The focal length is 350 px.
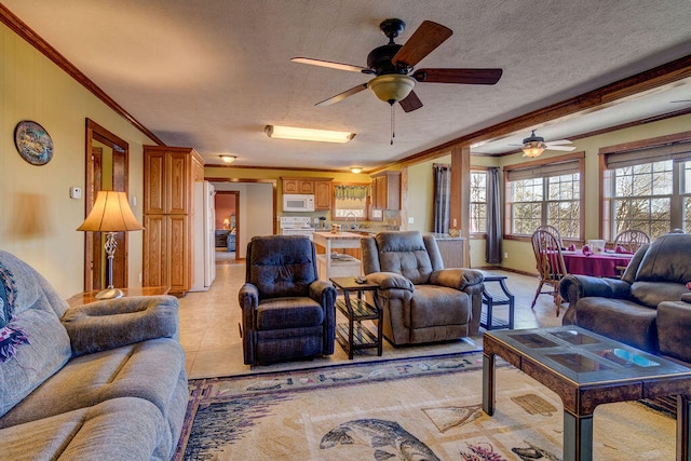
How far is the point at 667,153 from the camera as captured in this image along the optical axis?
187 inches

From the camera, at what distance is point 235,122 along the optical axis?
4.63m

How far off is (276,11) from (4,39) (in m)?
1.74

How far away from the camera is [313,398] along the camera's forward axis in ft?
7.32

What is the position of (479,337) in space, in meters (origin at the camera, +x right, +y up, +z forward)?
(1.32, -1.05, 3.41)

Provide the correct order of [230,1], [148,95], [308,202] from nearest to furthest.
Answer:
[230,1] < [148,95] < [308,202]

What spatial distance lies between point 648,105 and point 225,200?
12.1 m

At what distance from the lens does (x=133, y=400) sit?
127 cm

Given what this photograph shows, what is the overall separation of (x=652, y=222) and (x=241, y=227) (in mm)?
8677

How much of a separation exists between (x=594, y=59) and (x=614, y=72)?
1.46 ft

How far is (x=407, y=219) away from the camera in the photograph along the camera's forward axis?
750cm

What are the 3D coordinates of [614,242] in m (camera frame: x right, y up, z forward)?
(3.88, -0.17, 5.00)

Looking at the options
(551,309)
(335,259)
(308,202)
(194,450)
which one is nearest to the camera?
(194,450)

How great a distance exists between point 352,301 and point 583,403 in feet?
7.49

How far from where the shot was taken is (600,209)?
18.2 feet

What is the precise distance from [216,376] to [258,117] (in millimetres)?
3125

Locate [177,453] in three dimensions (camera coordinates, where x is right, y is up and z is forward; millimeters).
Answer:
(-816, -1087, 1687)

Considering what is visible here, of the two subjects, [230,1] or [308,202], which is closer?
[230,1]

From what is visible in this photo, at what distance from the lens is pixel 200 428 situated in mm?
1916

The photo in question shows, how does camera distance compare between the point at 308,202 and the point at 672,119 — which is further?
the point at 308,202

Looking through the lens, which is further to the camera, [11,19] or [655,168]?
[655,168]

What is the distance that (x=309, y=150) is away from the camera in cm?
634

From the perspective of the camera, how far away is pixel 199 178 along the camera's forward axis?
229 inches
